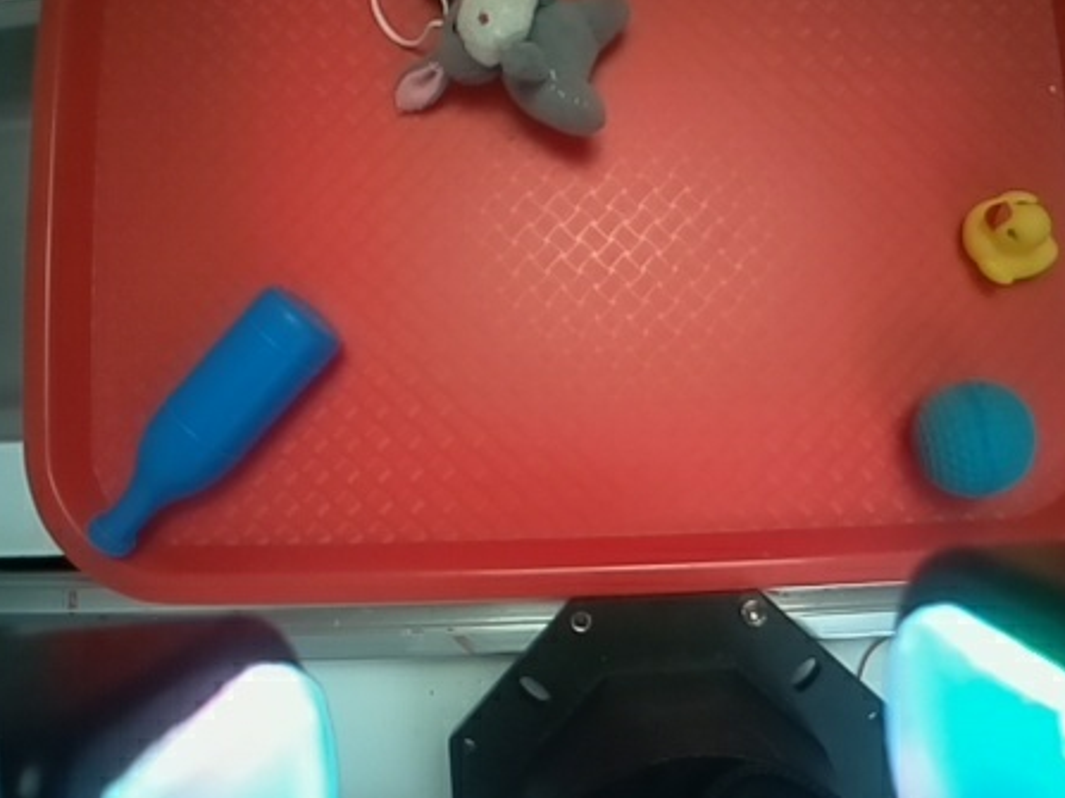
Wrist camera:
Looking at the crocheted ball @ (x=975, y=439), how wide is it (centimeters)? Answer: I'd say 4.0 centimeters.
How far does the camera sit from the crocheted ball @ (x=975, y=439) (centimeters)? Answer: 25.7 centimeters, roughly.
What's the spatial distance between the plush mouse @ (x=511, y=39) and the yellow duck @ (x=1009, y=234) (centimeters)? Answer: Somewhere around 18.6 centimeters.
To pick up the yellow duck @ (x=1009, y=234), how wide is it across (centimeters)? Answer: Probably around 3.2 centimeters.
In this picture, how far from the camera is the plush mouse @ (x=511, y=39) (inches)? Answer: The depth is 9.8 inches.
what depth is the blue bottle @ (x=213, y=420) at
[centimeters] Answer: Its depth is about 25.4 centimeters.
